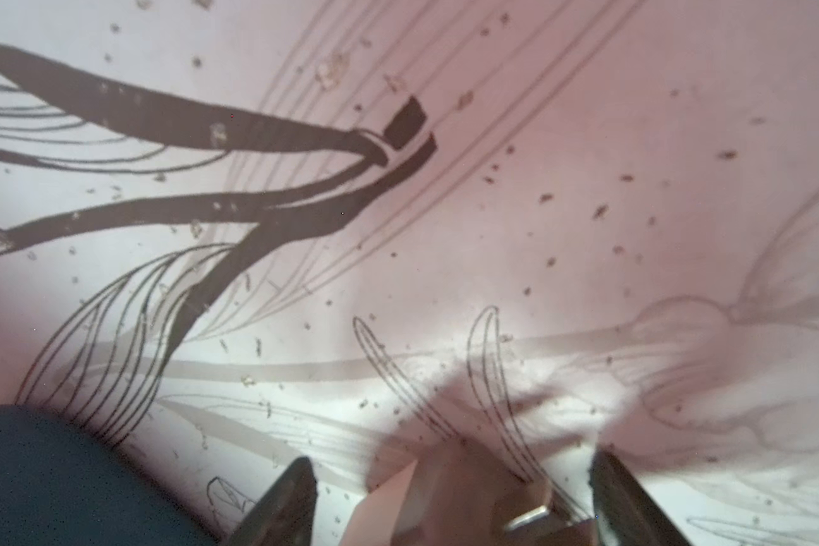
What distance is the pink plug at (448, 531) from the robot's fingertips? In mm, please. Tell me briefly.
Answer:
9 mm from the fingertips.
